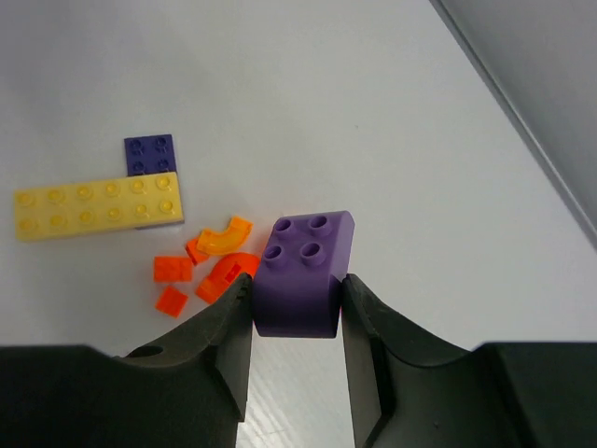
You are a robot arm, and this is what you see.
A string stretched from the spot at (301, 57) to the purple brick at pixel (303, 271) would measure 25.2 cm.
Of the spot at (301, 57) and the purple brick at pixel (303, 271), the one in front from the camera's view is the purple brick at pixel (303, 271).
Taking depth into account, the spot at (465, 336) and the spot at (163, 42) are 34.7 cm apart.
The spot at (317, 263) and the spot at (293, 16) are 28.4 cm apart.
Between the spot at (70, 35) and the spot at (317, 263), the one that lies farther from the camera is the spot at (70, 35).
